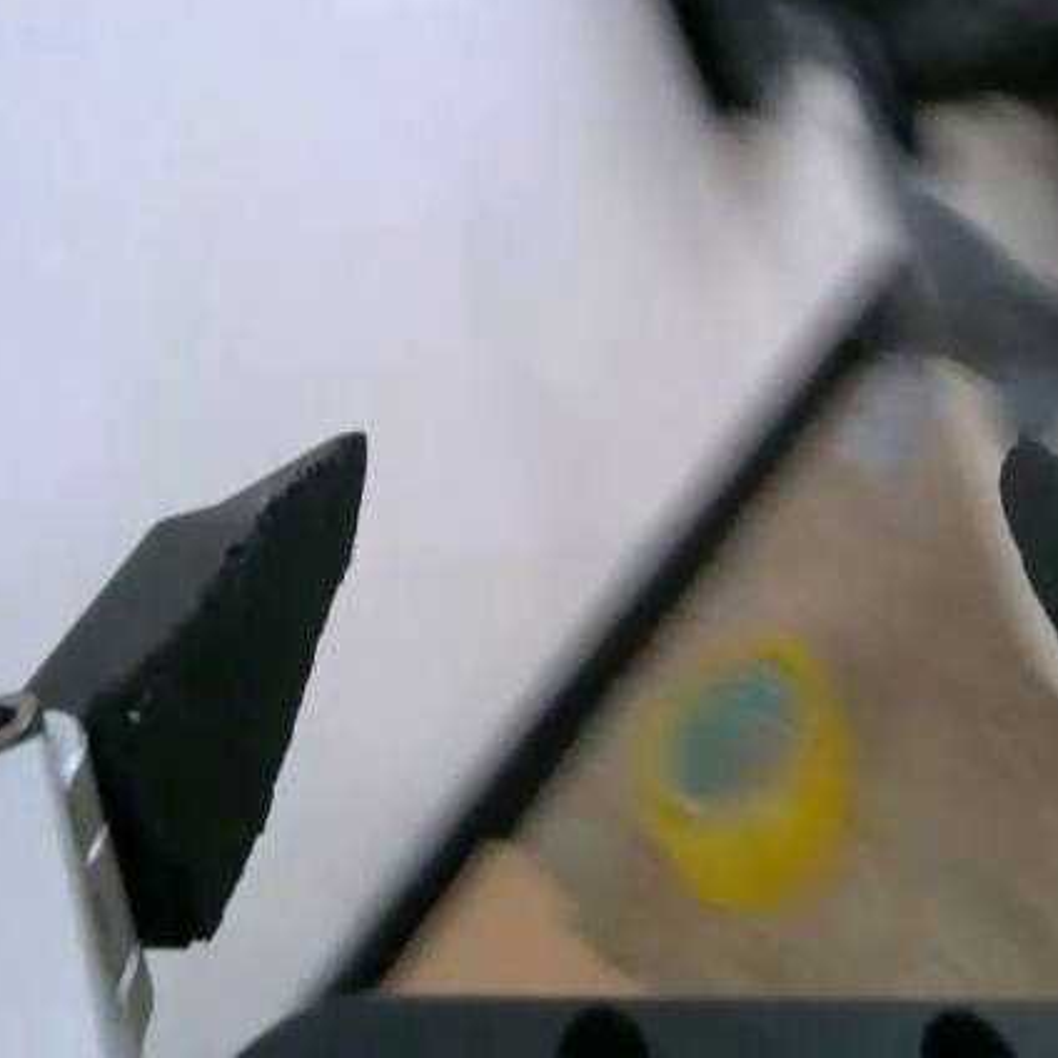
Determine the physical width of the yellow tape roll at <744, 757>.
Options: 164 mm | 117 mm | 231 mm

117 mm

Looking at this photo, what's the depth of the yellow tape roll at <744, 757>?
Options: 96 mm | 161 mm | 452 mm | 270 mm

452 mm

